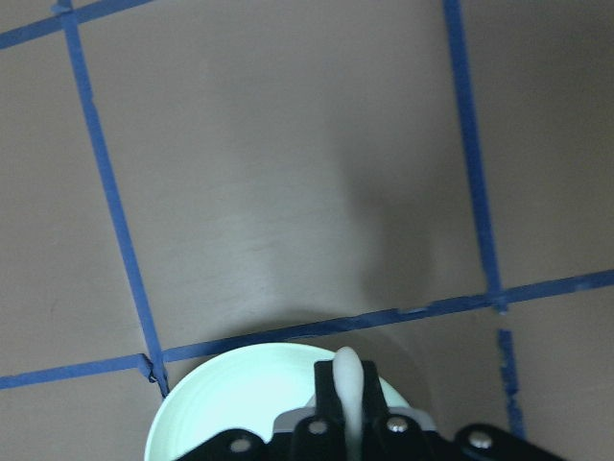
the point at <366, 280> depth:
0.295 m.
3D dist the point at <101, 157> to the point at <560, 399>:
0.348 m.
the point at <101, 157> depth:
0.304 m.
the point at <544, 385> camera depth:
0.292 m.
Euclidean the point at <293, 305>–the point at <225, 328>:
0.051 m.
